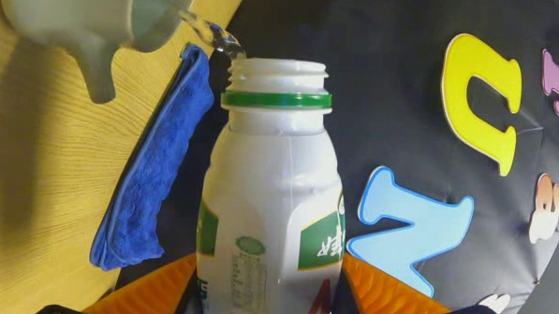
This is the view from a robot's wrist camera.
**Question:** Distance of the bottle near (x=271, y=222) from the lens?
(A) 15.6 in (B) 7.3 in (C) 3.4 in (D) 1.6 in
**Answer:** (C)

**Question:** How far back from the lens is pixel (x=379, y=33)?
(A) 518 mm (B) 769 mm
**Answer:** (A)

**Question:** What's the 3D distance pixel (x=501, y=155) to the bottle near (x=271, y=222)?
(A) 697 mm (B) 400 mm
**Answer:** (A)

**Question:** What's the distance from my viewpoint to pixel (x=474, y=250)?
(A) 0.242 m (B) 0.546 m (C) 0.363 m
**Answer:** (B)

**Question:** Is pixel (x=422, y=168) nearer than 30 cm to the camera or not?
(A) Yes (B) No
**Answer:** (B)

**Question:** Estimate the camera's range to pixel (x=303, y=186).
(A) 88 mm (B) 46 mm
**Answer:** (A)

